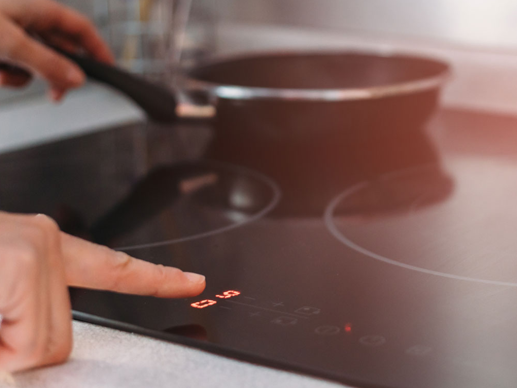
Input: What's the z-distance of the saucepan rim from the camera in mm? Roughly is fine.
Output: 1098
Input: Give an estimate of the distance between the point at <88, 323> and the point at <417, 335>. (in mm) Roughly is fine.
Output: 202
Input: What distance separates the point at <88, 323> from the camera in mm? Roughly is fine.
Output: 828
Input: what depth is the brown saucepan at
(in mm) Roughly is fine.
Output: 1101
